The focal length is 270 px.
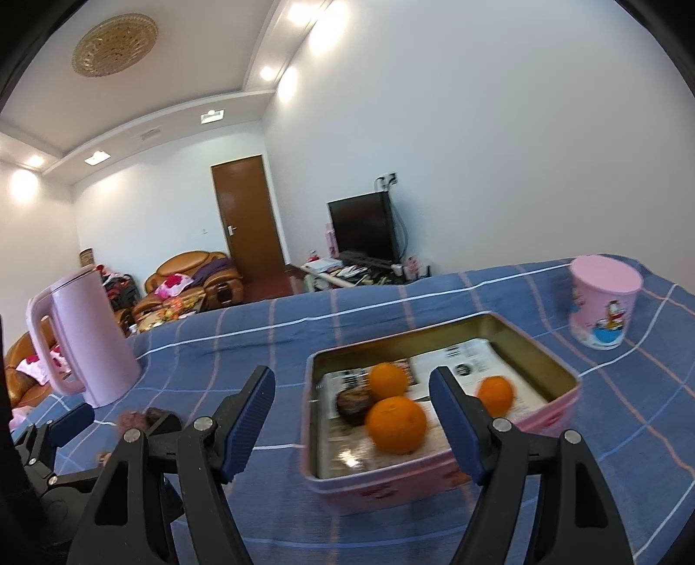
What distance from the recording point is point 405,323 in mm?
315

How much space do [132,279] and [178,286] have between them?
121.9cm

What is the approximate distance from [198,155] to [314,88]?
2.563m

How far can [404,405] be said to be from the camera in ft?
0.593

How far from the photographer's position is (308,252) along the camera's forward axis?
11.185ft

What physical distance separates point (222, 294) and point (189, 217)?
5.373 feet

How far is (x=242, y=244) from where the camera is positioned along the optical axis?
4.031m

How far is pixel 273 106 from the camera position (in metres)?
2.969

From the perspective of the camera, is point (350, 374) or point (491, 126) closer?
point (350, 374)

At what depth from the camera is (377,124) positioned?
4.806 feet

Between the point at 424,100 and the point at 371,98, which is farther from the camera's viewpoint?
the point at 371,98

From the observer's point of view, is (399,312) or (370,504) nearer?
(370,504)

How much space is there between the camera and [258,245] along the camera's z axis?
4.171 meters

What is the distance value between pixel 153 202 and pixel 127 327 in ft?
6.691

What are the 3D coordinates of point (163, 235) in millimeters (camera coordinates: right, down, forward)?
(-2917, -996, 3350)

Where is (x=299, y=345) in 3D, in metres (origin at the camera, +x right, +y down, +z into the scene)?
(-0.063, 0.057, 0.325)

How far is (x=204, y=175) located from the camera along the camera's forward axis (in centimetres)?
348.2

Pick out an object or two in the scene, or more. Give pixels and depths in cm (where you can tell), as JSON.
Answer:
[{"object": "kettle", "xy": [82, 339]}, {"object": "tin", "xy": [384, 486], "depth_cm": 12.4}]
